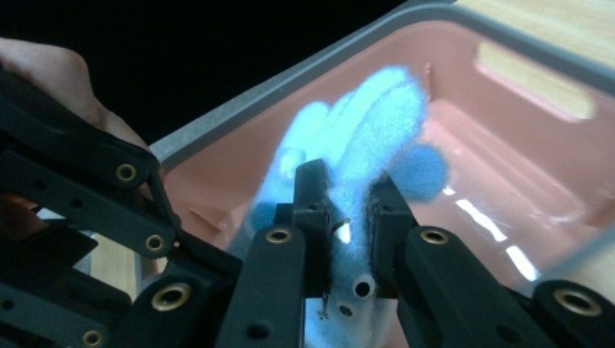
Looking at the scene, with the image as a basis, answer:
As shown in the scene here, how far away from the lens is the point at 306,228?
75mm

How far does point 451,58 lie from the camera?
0.803 ft

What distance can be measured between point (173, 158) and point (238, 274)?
0.505 feet

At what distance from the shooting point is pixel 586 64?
15.7 centimetres

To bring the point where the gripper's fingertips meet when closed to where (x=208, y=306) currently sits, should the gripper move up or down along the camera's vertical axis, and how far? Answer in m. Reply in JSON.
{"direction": "down", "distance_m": 0.017}

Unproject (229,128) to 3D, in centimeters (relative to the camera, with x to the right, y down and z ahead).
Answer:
(-5.9, -3.5, 24.2)

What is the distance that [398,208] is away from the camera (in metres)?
0.075

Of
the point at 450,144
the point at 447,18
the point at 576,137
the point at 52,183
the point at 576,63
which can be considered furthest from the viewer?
the point at 450,144

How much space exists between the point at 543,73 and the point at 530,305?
0.588ft

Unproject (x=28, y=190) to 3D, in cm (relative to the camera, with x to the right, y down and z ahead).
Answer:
(-7.6, 0.5, 8.5)

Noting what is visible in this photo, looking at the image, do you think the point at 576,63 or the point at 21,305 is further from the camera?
the point at 576,63

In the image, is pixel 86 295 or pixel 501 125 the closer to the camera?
pixel 86 295

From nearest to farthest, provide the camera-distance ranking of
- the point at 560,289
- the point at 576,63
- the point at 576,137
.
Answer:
the point at 560,289 < the point at 576,63 < the point at 576,137

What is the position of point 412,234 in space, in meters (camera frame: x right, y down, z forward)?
(0.023, 0.013, 0.070)

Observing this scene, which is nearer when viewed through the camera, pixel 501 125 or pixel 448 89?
pixel 501 125

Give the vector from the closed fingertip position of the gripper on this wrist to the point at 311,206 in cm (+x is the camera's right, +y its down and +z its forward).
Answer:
(-0.8, 0.1, -3.6)

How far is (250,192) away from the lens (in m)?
0.289

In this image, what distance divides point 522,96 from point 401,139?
16.7cm

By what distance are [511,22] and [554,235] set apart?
22.7cm

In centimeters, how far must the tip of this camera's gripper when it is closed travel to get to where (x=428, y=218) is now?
14.2

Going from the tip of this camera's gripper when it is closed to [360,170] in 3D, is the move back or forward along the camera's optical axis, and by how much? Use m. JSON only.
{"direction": "back", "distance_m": 0.025}

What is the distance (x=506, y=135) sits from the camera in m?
0.231

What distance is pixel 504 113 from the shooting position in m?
0.225

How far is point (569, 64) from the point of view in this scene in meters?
0.164

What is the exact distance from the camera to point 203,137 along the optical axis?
23.8 centimetres

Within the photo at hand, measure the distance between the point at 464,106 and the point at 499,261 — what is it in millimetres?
128

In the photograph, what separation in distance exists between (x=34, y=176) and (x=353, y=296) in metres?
0.091
